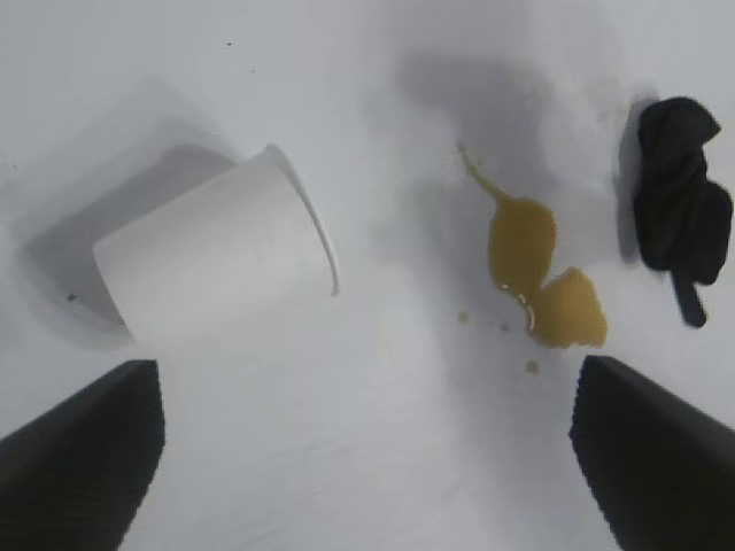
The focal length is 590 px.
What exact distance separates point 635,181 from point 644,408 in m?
0.295

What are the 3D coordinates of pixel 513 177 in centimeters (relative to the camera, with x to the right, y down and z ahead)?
(7.7, -4.6, 33.1)

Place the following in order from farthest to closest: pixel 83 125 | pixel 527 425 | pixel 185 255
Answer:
pixel 527 425 → pixel 83 125 → pixel 185 255

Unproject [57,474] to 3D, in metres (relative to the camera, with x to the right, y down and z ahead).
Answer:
(-0.045, 0.031, 0.085)

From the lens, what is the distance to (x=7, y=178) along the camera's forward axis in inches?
9.05

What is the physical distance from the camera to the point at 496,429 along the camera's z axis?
0.322 meters

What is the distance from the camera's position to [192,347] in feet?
0.844

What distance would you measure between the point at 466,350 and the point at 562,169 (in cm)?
12.0

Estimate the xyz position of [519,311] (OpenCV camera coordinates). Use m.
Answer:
(0.080, 0.029, 0.331)

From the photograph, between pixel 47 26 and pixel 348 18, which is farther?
pixel 348 18

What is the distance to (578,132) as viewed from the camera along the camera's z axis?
34.8 centimetres

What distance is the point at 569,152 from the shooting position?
1.135ft

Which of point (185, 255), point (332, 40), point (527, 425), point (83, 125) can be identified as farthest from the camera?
point (527, 425)

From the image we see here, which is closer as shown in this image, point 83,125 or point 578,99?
point 83,125

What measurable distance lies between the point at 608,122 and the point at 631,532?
0.300 metres

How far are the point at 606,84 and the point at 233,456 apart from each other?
0.293 metres

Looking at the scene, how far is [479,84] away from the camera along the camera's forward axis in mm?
322

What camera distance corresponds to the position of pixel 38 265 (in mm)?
234

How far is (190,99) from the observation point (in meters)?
0.259

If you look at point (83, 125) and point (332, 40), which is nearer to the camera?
point (83, 125)

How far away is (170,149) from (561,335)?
23.0cm

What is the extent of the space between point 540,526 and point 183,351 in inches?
8.61

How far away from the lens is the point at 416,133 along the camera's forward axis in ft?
1.004
